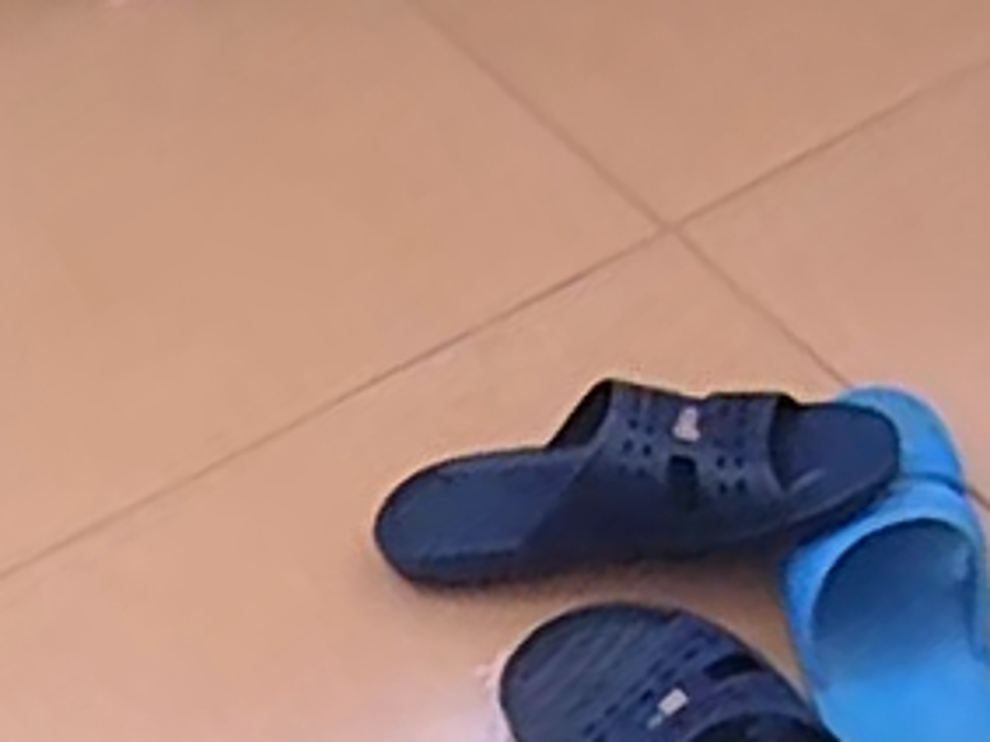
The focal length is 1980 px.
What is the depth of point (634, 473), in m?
0.917
